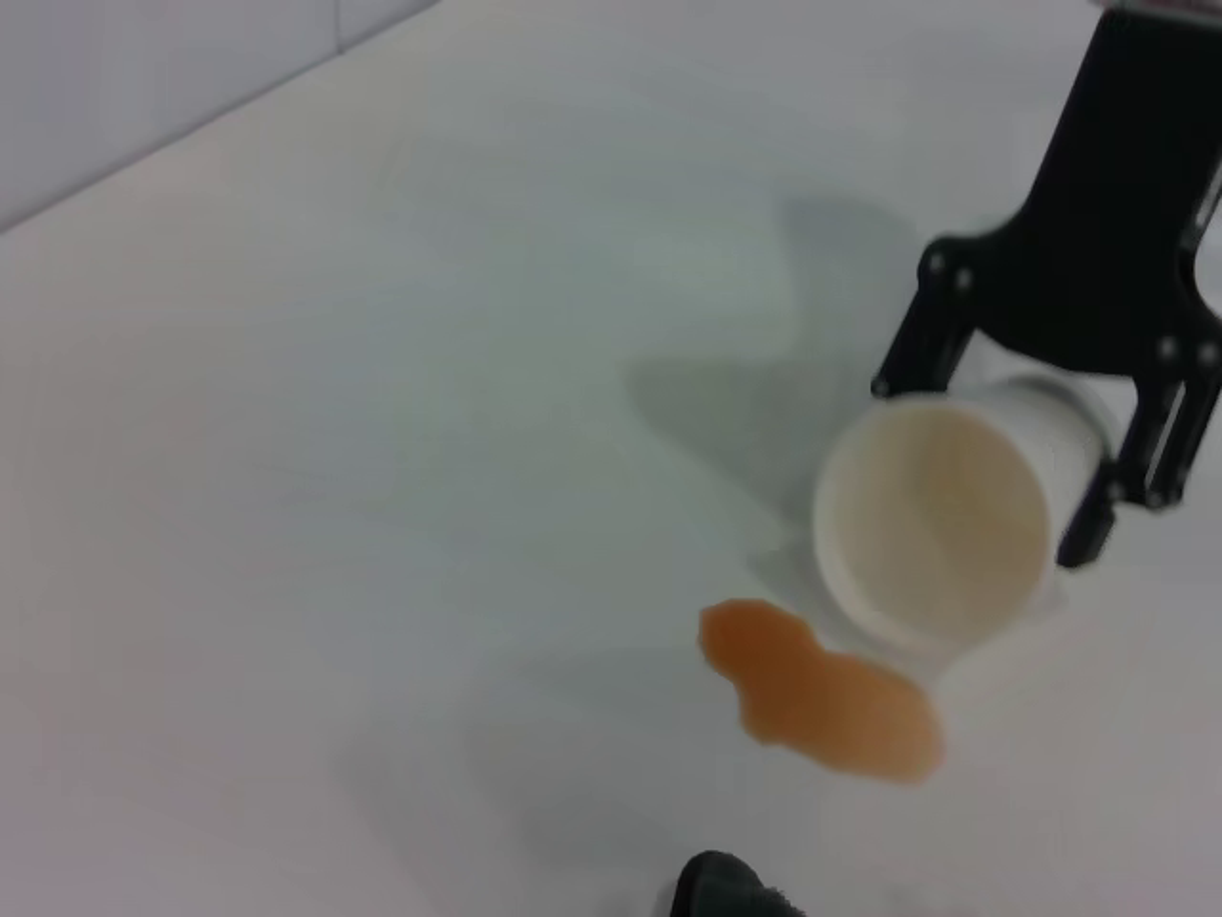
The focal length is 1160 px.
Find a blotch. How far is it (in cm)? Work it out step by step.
Location: (825, 694)
Opposite edges: (699, 633), (934, 768)
Size in the image = √((934 − 699)² + (768 − 633)²) = 271 px
Physical size ≈ 7.4 cm
Distance = focal length × physical size ÷ size in the image = 1160 × 7.4 ÷ 271 = 31.7 cm
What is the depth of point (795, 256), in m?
0.512
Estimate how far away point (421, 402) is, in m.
0.412
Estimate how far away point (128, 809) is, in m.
0.286
